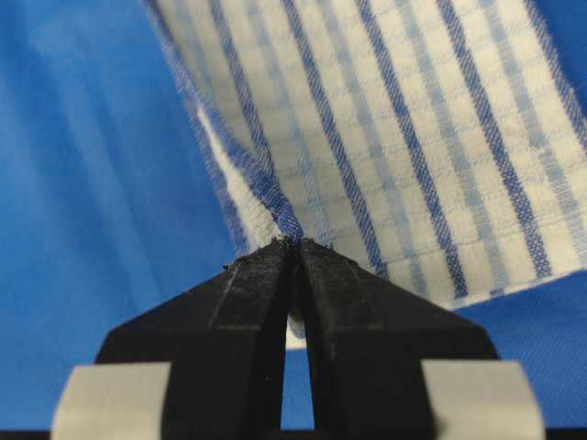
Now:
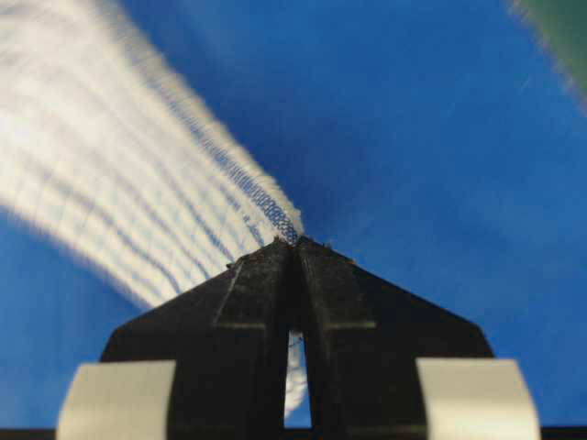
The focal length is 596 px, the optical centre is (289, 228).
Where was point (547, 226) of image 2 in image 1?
out of view
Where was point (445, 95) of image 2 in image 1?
out of view
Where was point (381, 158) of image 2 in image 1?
out of view
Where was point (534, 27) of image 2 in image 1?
out of view
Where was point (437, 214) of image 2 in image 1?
out of view
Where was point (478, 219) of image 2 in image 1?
out of view
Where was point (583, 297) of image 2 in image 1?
out of view
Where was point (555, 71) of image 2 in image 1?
out of view
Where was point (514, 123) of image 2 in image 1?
out of view
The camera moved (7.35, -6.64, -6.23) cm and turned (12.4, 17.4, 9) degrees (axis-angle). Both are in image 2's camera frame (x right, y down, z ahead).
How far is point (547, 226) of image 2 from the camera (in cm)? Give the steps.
Match in image 1: out of view, so can't triangulate
Depth ≈ 32.3 cm
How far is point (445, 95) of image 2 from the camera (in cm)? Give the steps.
Match in image 1: out of view, so can't triangulate
Depth ≈ 33.7 cm
